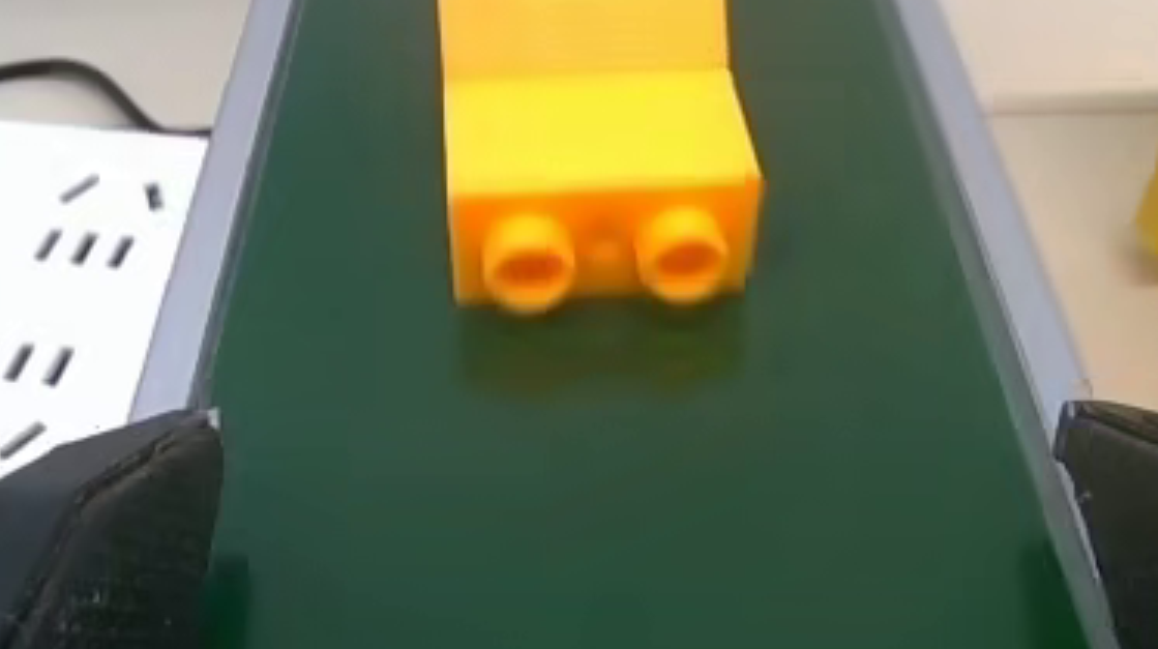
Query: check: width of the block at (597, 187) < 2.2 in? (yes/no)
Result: yes
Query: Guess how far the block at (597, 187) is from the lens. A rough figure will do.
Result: approximately 5 in
